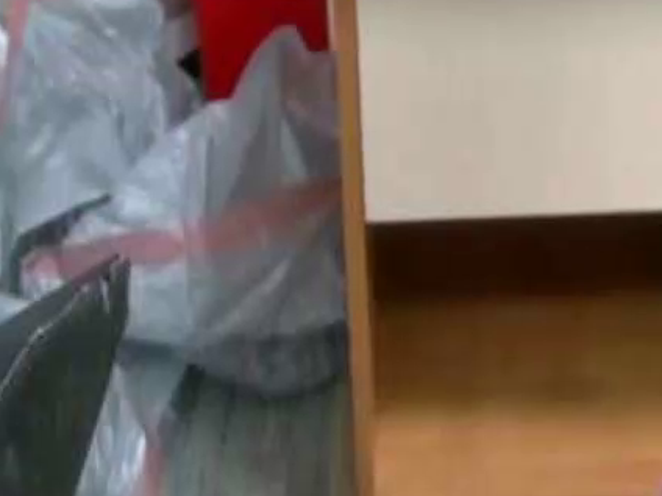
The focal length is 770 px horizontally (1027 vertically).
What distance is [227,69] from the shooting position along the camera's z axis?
96.4cm

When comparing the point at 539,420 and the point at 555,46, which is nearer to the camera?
the point at 555,46

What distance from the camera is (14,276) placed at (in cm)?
73.1

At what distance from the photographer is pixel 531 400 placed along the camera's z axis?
661 mm

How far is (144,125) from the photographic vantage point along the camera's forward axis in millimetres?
843

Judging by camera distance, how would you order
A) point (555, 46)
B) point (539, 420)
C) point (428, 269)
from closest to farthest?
point (555, 46), point (539, 420), point (428, 269)

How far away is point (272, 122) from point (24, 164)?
288 millimetres

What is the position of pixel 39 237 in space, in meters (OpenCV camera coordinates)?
(-0.273, -0.007, 0.733)

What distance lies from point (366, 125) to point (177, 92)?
0.506 meters

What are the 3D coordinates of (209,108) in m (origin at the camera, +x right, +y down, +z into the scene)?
(-0.118, -0.102, 0.758)

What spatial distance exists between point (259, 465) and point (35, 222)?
0.894 ft

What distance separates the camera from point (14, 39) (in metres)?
0.887

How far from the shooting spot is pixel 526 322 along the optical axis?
724 millimetres

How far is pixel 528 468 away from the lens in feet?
2.021

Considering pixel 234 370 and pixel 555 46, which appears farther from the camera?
pixel 234 370

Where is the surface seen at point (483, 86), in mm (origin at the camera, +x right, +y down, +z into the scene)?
(87, -69, 431)

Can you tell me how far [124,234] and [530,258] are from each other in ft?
1.320

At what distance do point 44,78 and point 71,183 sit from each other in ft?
0.554

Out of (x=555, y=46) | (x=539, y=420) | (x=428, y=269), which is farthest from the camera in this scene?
(x=428, y=269)

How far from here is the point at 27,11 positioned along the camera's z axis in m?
0.891

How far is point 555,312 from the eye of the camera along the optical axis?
2.396ft

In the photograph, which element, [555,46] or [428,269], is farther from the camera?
[428,269]

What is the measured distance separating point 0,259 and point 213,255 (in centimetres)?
26.1
